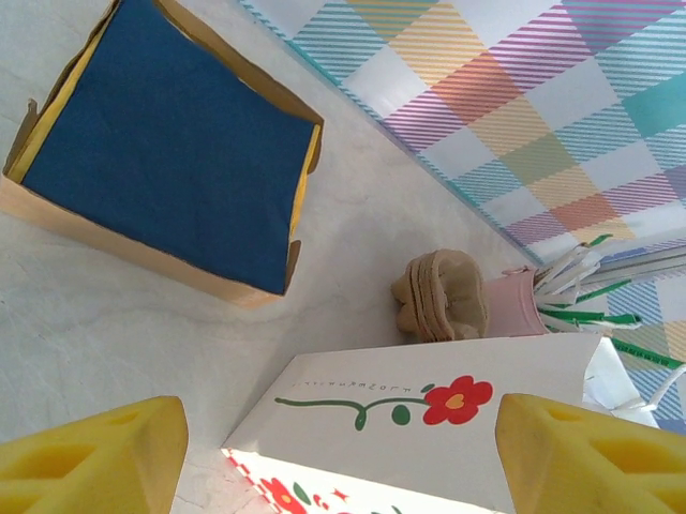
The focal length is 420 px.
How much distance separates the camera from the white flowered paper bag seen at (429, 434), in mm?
215
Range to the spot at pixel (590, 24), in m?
0.469
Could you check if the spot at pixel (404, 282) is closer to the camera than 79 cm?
Yep
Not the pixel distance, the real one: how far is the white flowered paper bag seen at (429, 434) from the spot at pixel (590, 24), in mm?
497
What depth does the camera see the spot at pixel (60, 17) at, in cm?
34.2
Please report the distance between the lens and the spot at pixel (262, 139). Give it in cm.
40.5
